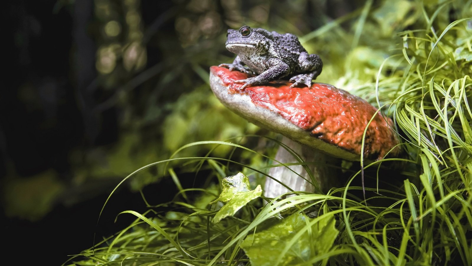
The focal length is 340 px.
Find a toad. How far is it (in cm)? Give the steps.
Position in the image: (271, 56)
Endpoints: (225, 44), (321, 70)
Span in pixels = √((321 - 225)² + (70 - 44)²) = 99 px
Actual span ≈ 8.6 cm
Depth = focal length · actual span / span in pixels = 340 · 8.6 / 99 = 29.5 cm
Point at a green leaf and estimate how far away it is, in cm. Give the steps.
Position in the image: (235, 195)
Endpoints: (212, 221), (249, 179)
Span in pixels = √((249 - 212)² + (221 - 179)²) = 56 px
Actual span ≈ 4.1 cm
Depth = focal length · actual span / span in pixels = 340 · 4.1 / 56 = 24.9 cm
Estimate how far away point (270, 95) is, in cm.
25.6
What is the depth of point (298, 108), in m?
0.249
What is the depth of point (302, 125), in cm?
24.2
